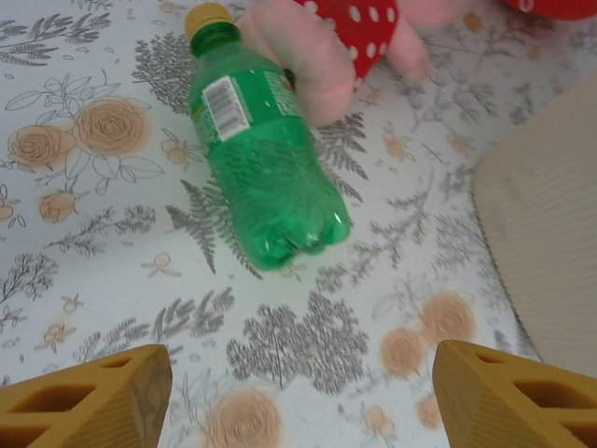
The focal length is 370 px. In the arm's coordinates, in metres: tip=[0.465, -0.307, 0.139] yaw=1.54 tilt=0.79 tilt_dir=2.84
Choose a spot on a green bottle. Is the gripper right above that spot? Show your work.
Green bottle: at (266, 168)
Where the gripper would land: (246, 351)
Error right in the image ~ 0.001 m
Error up in the image ~ 0.089 m
Image right, in the arm's axes = (cos(yaw), sin(yaw)) = (cos(1.54), sin(1.54)) = (0.031, 1.000)
Image up, in the arm's axes = (-sin(yaw), cos(yaw)) = (-1.000, 0.031)
Move = error right * image right + error up * image up = 0.001 * (0.031, 1.000) + 0.089 * (-1.000, 0.031) = (-0.089, 0.004) m
Goal = tip + move = (0.465, -0.307) + (-0.089, 0.004) = (0.376, -0.303) m
Distance to move = sqrt((-0.089)**2 + 0.004**2) = 0.089 m
Lined up (within 0.02 m)? 0.089 >= 0.02, so no
